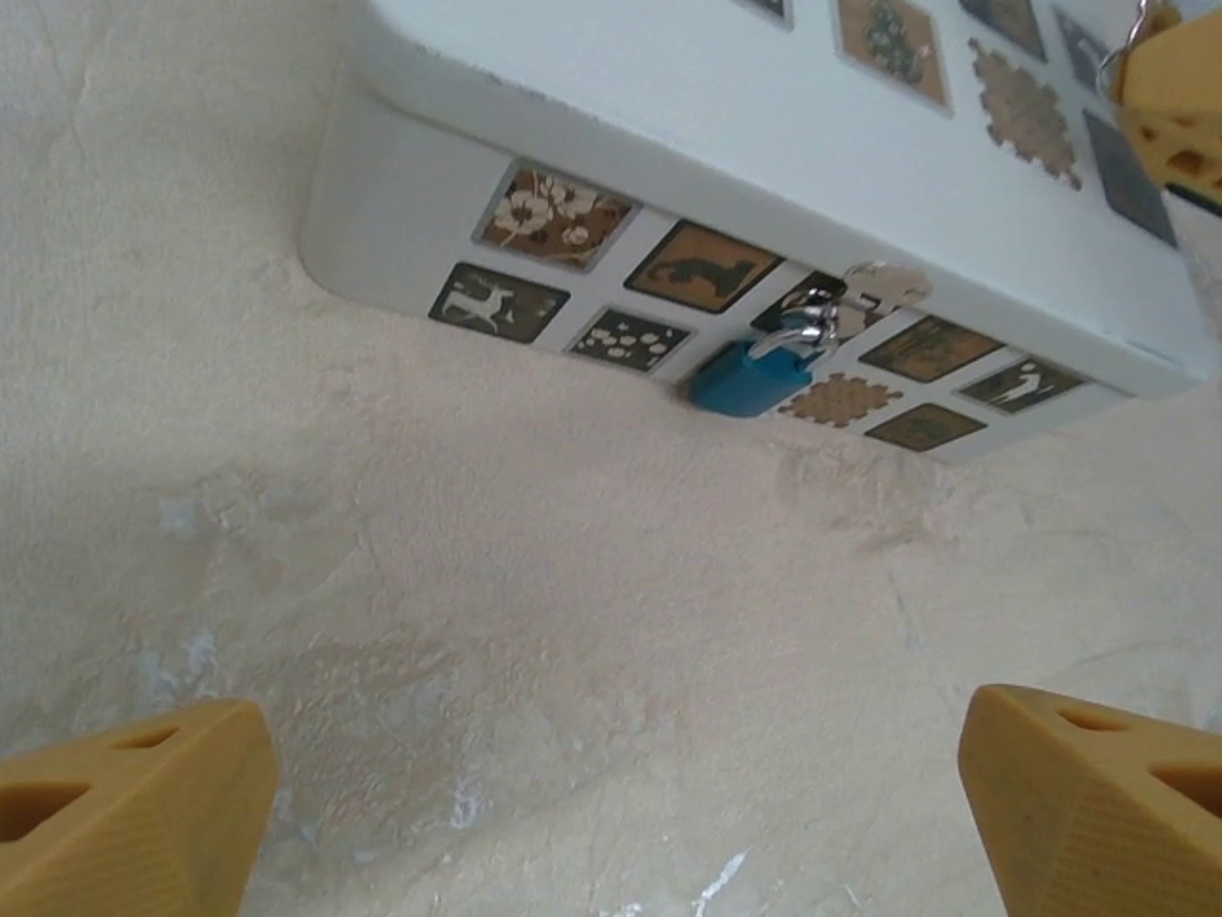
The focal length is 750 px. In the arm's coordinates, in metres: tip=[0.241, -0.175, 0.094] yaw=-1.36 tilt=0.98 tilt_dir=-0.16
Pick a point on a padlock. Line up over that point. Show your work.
Padlock: pixel (749, 371)
Where the gripper would land: (431, 752)
Error right in the image ≈ 0.066 m
Error up in the image ≈ 0.095 m
Image right, in the arm's axes = (cos(yaw), sin(yaw)) = (cos(-1.36), sin(-1.36)) = (0.209, -0.978)
Image up, in the arm's axes = (-sin(yaw), cos(yaw)) = (0.978, 0.209)
Move = error right × image right + error up × image up = 0.066 × (0.209, -0.978) + 0.095 × (0.978, 0.209) = (0.107, -0.045) m
Target = tip + move = (0.241, -0.175) + (0.107, -0.045) = (0.348, -0.220) m
Length of the move = √(0.107² + (-0.045)²) = 0.116 m
Lined up before the move (within 0.02 m)? 0.116 ≥ 0.02, so no
